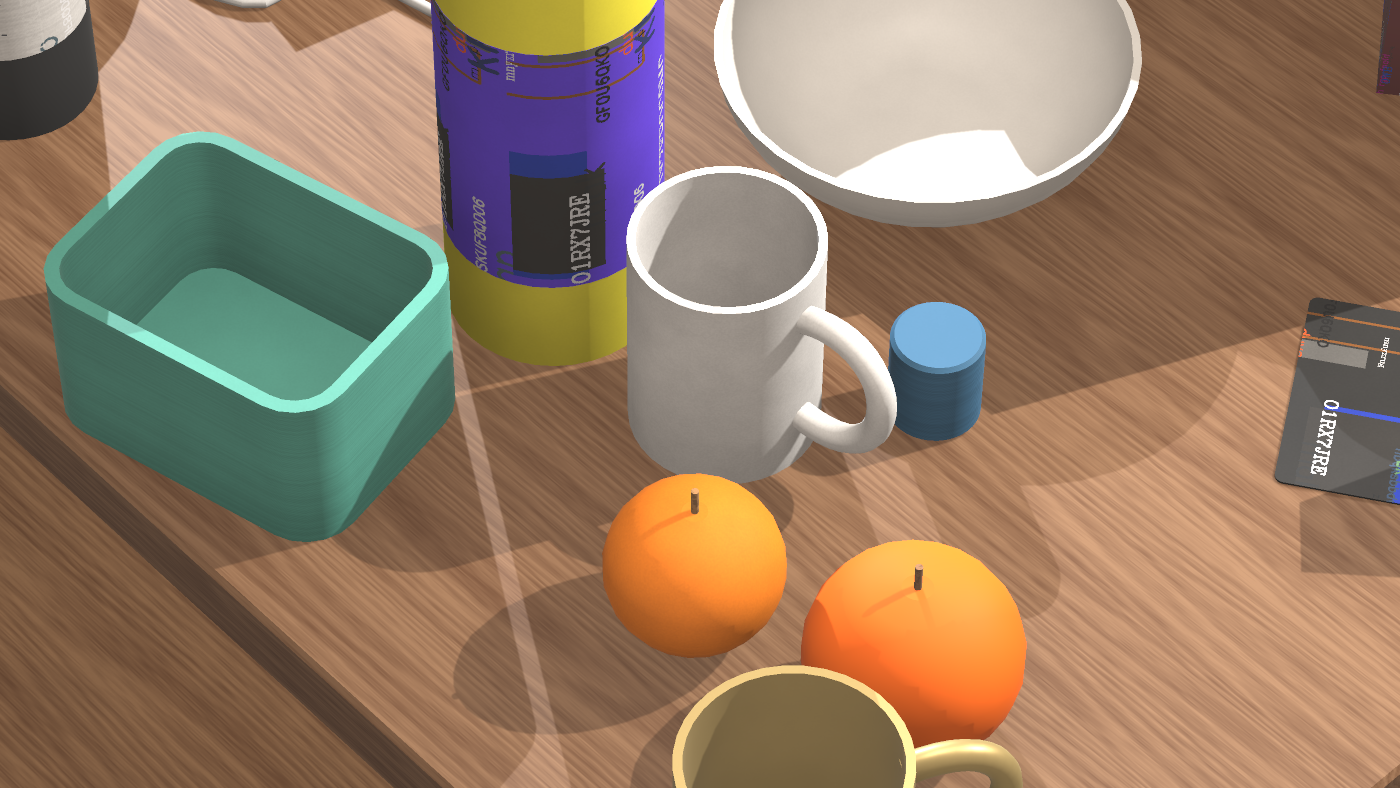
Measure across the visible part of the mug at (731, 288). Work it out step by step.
True size ≈ 10.6 cm
Edges: (701, 168), (778, 471)
Apparent size = √((778 − 701)² + (471 − 168)²) = 313 px
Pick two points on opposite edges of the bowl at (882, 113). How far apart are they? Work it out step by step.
True size ≈ 13.9 cm
Edges: (732, 113), (1126, 113)
Apparent size = 1126 − 732 = 394 px
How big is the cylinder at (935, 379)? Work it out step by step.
True size ≈ 4.7 cm
Edges: (932, 440), (939, 302)
Apparent size = √((939 − 932)² + (440 − 302)²) = 138 px
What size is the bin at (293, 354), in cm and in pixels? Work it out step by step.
True size ≈ 14.0 cm
Edges: (67, 233), (437, 431)
Apparent size = √((437 − 67)² + (431 − 233)²) = 420 px
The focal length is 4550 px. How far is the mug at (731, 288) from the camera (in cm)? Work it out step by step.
Distance = focal length × true size / apparent size = 4550 × 10.6 / 313 = 154.1 cm
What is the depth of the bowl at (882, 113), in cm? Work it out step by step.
Distance = focal length × true size / apparent size = 4550 × 13.9 / 394 = 160.5 cm
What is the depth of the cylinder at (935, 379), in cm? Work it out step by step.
Distance = focal length × true size / apparent size = 4550 × 4.7 / 138 = 155.0 cm
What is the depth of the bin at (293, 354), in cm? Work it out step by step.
Distance = focal length × true size / apparent size = 4550 × 14.0 / 420 = 151.7 cm
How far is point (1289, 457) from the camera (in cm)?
153.5
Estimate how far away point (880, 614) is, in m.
1.410
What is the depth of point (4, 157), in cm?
162.4
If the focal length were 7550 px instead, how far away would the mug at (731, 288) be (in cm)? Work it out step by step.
Distance = focal length × true size / apparent size = 7550 × 10.6 / 313 = 255.7 cm
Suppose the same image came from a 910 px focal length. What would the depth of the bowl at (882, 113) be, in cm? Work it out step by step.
Distance = focal length × true size / apparent size = 910 × 13.9 / 394 = 32.1 cm
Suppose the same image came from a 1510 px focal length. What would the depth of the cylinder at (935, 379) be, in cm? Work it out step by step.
Distance = focal length × true size / apparent size = 1510 × 4.7 / 138 = 51.4 cm
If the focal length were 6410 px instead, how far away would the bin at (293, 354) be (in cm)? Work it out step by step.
Distance = focal length × true size / apparent size = 6410 × 14.0 / 420 = 213.7 cm
